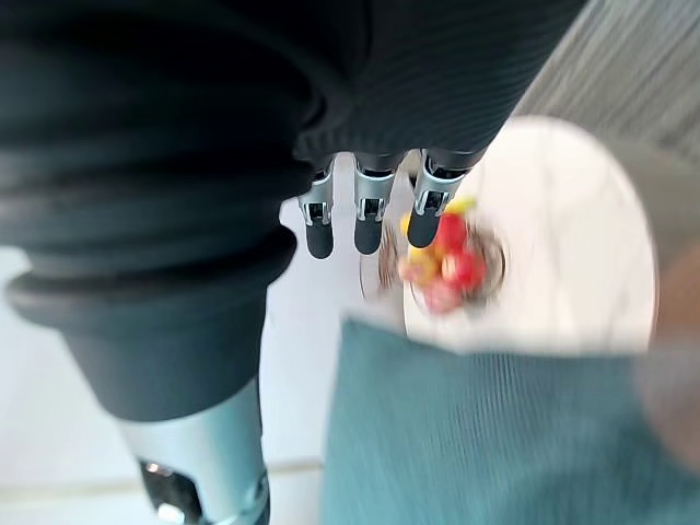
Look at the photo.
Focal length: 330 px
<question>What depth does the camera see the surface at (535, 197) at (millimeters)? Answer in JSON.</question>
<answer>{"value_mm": 478}</answer>
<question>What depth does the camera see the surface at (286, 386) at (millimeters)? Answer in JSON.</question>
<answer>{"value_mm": 805}</answer>
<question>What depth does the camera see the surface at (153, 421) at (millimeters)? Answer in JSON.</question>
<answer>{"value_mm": 63}</answer>
